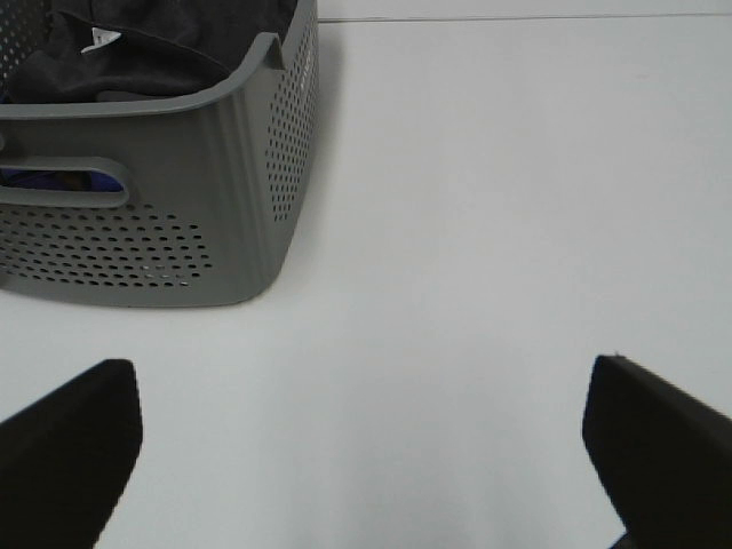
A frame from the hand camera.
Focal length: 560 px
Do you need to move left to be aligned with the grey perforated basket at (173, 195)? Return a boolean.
True
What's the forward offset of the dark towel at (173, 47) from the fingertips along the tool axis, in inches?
That'd be 14.5 inches.
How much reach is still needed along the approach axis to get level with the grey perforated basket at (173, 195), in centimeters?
About 21.2 centimeters.
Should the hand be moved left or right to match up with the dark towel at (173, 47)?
Left, I think.
